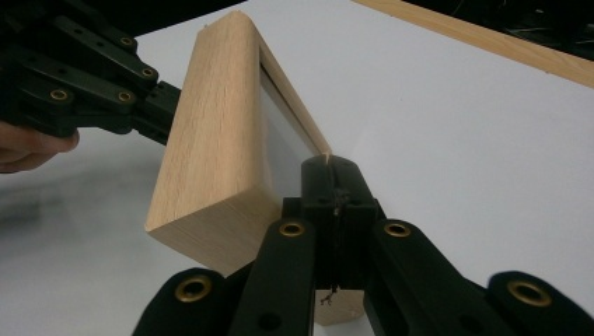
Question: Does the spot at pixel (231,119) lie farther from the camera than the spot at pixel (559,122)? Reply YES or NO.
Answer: NO

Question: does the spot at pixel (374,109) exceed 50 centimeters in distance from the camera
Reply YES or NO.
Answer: NO

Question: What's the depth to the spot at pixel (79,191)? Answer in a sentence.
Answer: The camera is 23.7 centimeters from the spot at pixel (79,191).

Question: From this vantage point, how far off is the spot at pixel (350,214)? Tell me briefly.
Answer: Estimated at 7.0 centimeters.

